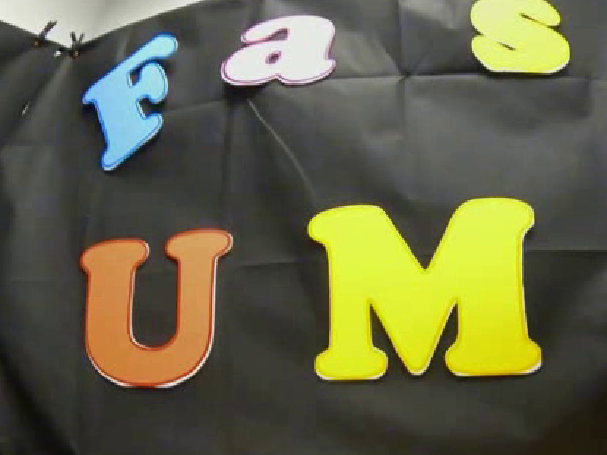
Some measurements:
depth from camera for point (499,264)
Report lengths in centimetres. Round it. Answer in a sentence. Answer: Relative to the camera, point (499,264) sits at a depth of 64 centimetres.
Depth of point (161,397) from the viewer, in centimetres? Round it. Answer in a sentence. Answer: Looking through the camera, point (161,397) is about 68 centimetres away.
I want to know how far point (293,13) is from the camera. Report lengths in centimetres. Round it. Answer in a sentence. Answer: The distance from the camera to point (293,13) is 88 centimetres.
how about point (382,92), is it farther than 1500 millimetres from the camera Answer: No.
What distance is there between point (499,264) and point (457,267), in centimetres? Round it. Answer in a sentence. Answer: Point (499,264) and point (457,267) sit about 6 centimetres from each other.
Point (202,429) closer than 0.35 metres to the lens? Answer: No.
